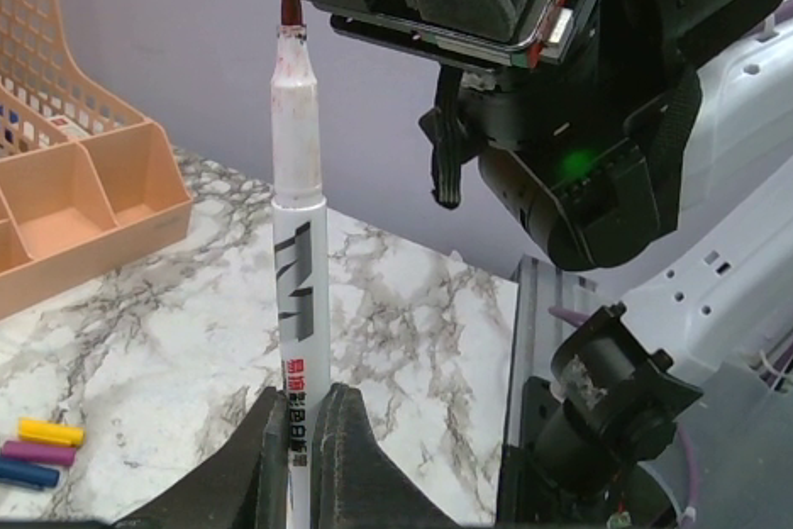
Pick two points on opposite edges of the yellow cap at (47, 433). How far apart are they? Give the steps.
Actual size ≈ 3.8 cm
Endpoints: (19, 428), (81, 439)
Size in the image = sqrt((81 - 19)^2 + (439 - 428)^2) = 63 px
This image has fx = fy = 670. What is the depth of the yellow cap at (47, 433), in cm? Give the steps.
Distance = focal length * actual size / size in the image = 670 * 3.8 / 63 = 40.4 cm
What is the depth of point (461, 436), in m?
0.54
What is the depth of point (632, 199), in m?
0.26
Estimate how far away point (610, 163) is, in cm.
25.6
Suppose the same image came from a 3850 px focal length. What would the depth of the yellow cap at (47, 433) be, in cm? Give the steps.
Distance = focal length * actual size / size in the image = 3850 * 3.8 / 63 = 232.2 cm
